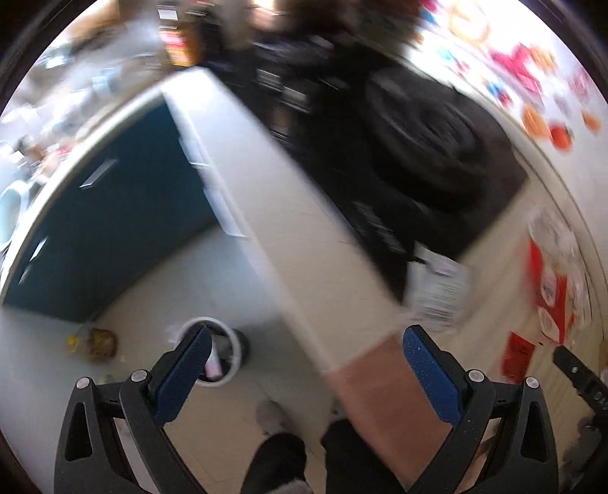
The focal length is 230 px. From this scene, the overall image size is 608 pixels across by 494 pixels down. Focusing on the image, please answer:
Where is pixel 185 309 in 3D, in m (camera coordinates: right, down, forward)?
(-0.581, 0.241, 0.986)

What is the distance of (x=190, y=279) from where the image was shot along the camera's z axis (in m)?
1.030

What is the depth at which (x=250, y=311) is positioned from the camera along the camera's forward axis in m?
0.985

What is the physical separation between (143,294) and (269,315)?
710 millimetres

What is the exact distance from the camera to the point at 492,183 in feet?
0.901

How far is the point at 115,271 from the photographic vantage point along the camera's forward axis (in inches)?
33.27

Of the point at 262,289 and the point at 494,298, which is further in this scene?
the point at 262,289

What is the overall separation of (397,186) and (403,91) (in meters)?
0.193

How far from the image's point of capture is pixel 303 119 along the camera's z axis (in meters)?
0.315

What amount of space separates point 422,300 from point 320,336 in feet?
0.364

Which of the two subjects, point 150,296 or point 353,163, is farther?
point 150,296

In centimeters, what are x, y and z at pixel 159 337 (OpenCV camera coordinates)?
(-73.8, 38.9, 94.2)

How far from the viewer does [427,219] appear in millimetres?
254

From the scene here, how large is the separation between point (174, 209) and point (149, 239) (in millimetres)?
196

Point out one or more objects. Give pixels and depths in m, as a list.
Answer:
- pale counter [304, 247]: 0.249 m
- black stovetop [399, 152]: 0.284 m
- white trash bin [232, 355]: 0.744 m
- white printed wrapper [437, 291]: 0.216 m

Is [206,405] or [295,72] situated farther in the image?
[206,405]

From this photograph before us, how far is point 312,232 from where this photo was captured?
25.5 cm

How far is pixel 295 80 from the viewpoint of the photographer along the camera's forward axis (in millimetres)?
346
